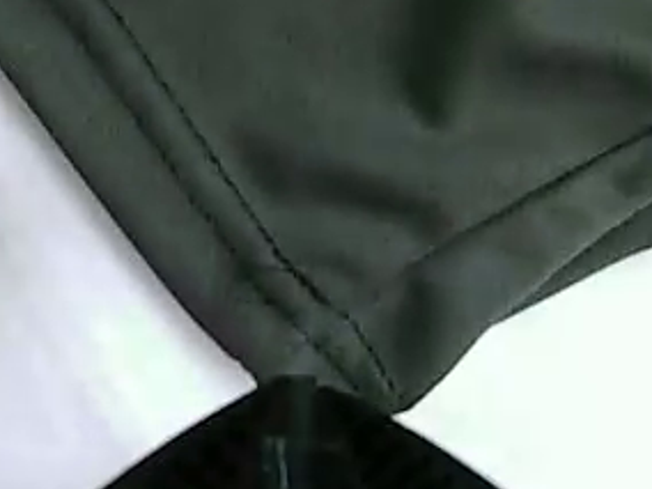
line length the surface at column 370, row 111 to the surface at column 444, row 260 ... 28 millimeters
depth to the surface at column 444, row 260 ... 175 millimeters
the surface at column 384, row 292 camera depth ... 179 millimeters
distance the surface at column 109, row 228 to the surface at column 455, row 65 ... 66 millimeters
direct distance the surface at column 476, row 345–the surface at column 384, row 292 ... 21 millimeters
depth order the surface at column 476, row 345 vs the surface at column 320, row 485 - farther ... the surface at column 476, row 345
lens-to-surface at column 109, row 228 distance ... 183 millimeters
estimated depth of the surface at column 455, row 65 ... 164 millimeters
